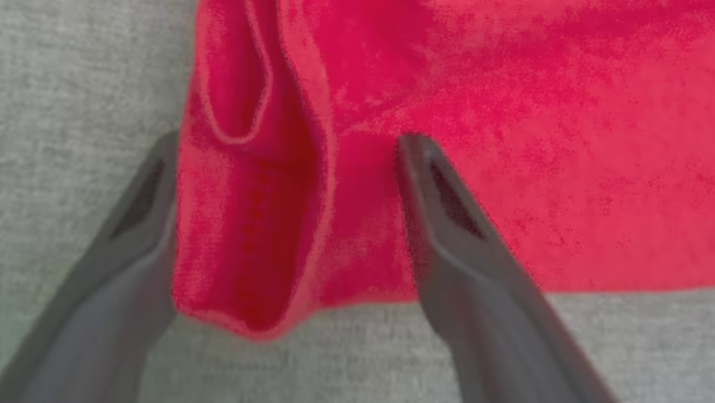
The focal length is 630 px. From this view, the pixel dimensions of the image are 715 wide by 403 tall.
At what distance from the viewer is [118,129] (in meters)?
0.097

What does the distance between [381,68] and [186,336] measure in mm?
56

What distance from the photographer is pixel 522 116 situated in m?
0.121

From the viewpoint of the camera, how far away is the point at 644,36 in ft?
0.423

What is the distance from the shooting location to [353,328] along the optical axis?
0.361ft

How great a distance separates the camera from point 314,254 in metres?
0.101

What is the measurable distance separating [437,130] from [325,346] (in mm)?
43

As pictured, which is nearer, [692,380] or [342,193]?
[342,193]

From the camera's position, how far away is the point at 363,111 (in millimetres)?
110

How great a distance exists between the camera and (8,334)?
0.094 meters

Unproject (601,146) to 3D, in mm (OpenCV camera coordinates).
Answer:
(48, -11, 127)

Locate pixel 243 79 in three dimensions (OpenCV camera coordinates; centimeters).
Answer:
(-1.9, -2.1, 10.3)

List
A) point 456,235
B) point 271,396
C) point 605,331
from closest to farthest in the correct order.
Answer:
point 456,235
point 271,396
point 605,331

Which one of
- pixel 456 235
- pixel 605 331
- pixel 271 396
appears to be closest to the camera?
pixel 456 235

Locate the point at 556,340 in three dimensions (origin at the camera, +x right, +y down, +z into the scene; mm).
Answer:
(22, 15, 72)

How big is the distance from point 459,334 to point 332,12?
5.8cm

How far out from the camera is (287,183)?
0.104m

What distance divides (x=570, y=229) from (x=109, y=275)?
0.087 m

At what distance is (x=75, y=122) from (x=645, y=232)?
11.0 cm

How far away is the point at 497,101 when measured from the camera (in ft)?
0.392

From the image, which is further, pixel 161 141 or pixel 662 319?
pixel 662 319
